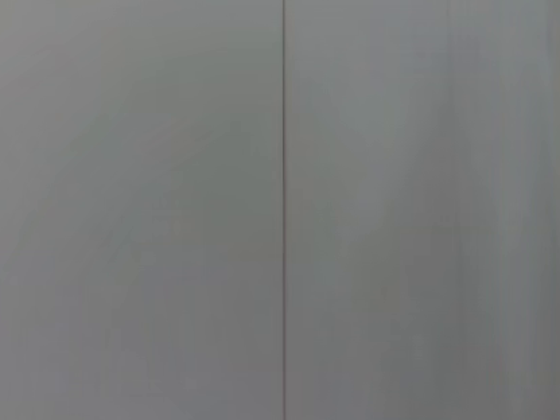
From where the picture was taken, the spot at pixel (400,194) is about 87.5 centimetres away.
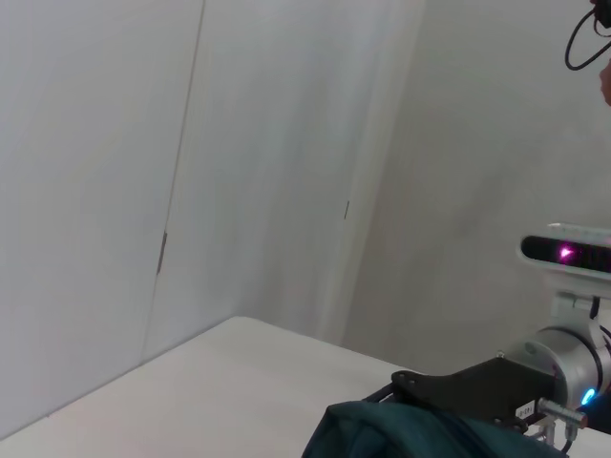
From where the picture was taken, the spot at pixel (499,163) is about 147.3 centimetres away.
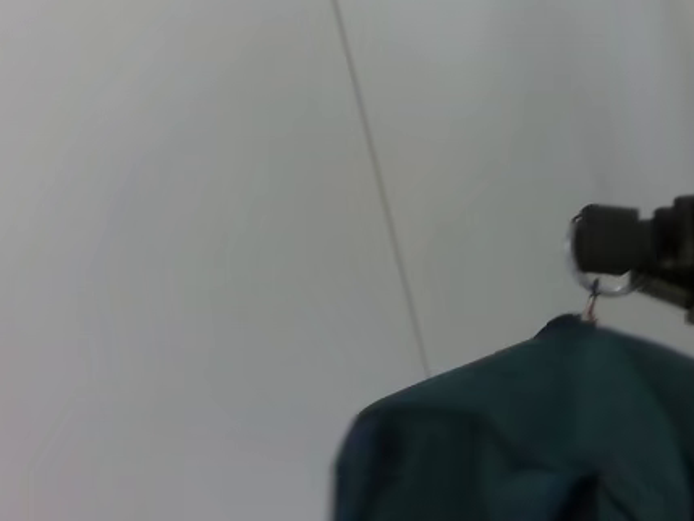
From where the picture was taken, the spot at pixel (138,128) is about 55.7 centimetres away.
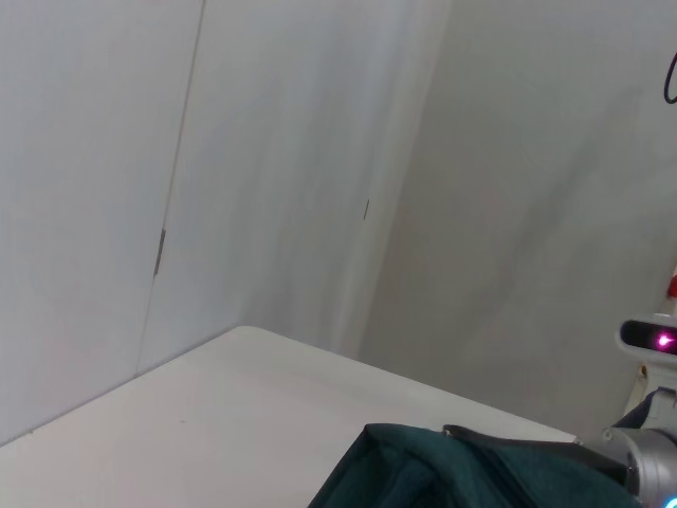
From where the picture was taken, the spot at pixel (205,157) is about 59.5 centimetres away.
